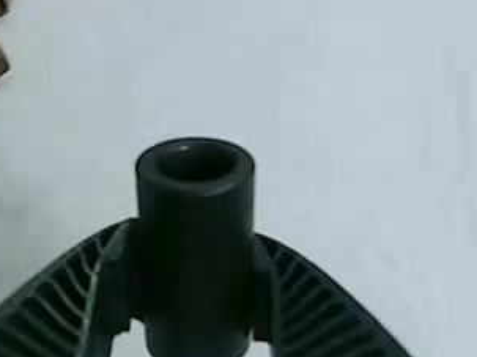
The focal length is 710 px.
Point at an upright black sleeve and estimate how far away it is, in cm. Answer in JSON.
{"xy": [195, 194], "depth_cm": 11.6}
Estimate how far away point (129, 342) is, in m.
0.198
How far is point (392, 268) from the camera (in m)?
0.217
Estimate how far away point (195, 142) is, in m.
0.134
